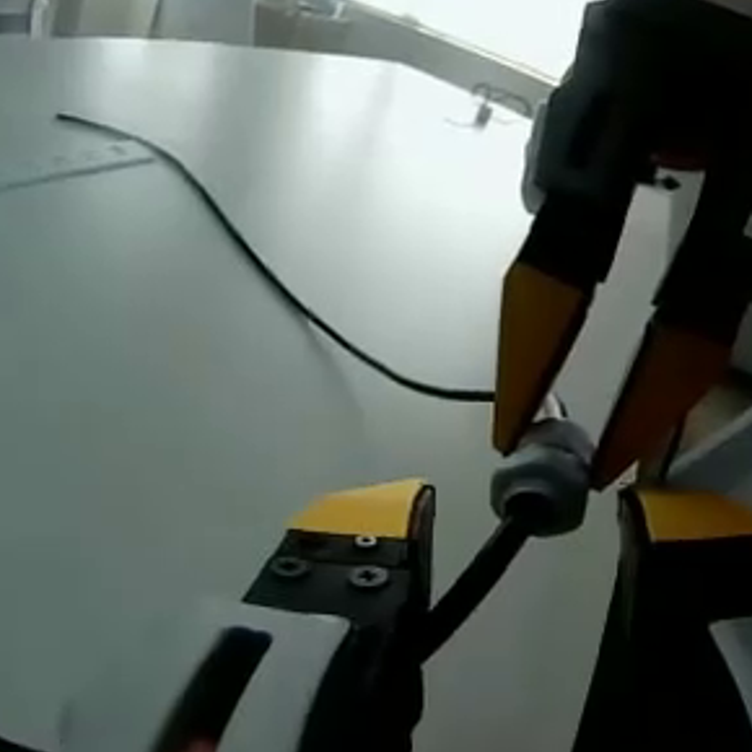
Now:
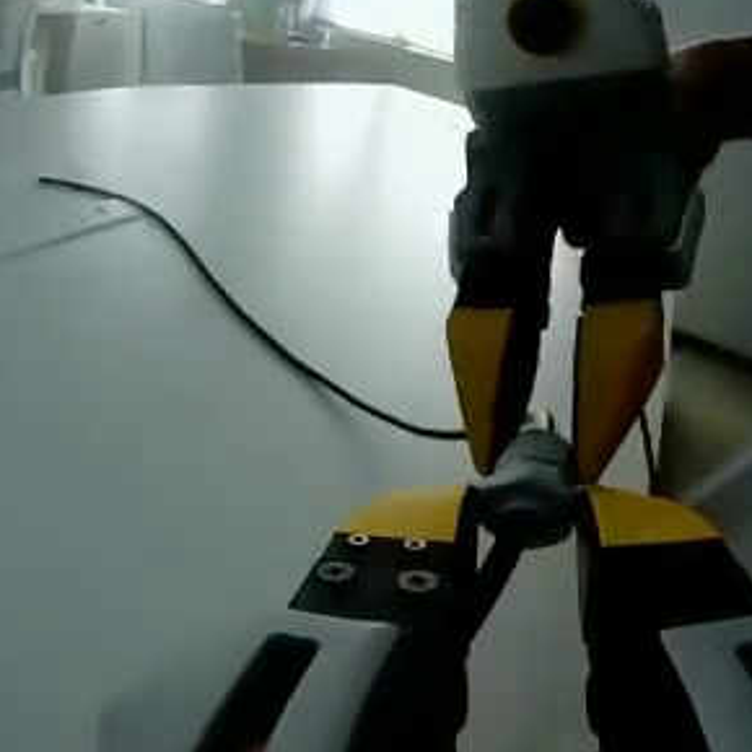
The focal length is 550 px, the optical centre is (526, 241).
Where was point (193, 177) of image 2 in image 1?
[207, 129]
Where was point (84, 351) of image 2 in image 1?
[100, 278]
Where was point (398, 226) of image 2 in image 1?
[405, 194]
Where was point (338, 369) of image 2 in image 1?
[348, 317]
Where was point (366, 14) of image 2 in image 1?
out of view
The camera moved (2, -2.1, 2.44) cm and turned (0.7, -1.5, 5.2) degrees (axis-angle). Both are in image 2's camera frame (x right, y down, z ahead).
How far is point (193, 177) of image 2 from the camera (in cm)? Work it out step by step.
In image 1: (207, 129)
Lens distortion: too large to triangulate
Depth ≈ 64.2 cm
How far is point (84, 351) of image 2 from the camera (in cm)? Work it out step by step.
In image 1: (100, 278)
Lens distortion: too large to triangulate
Depth ≈ 29.4 cm
